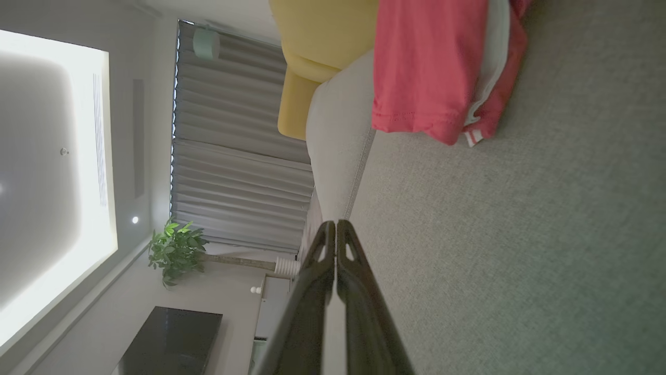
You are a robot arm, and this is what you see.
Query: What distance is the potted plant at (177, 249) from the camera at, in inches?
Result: ~122.1 inches
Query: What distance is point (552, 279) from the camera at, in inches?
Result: ~4.5 inches
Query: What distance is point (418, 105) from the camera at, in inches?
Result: ~8.1 inches
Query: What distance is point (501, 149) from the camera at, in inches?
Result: ~5.9 inches
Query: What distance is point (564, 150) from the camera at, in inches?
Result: ~4.6 inches
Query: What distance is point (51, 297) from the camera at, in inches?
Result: ~90.3 inches
